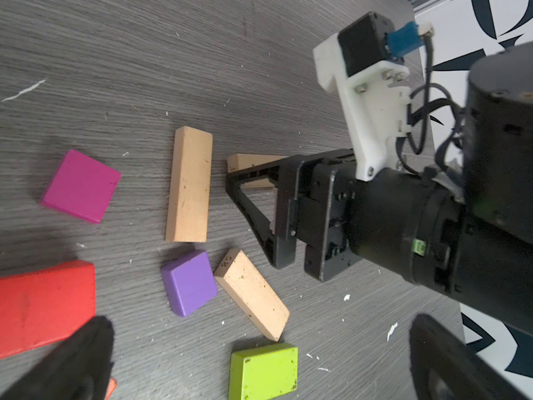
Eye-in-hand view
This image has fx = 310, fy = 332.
Q: A vertical partition drawn in the image halfway between the magenta cube at pixel (79,192) and the lime green block at pixel (266,366) splits the picture in two. Which part holds the magenta cube at pixel (79,192): left or right?
A: left
Q: Seen from behind a backlit sign showing this photo, does the magenta cube at pixel (79,192) appear to the left or right of the lime green block at pixel (266,366)?
A: right
Q: Counting pixel rows from the top of the image, which of the lime green block at pixel (266,366) or the magenta cube at pixel (79,192) has the higher row index?
A: the lime green block
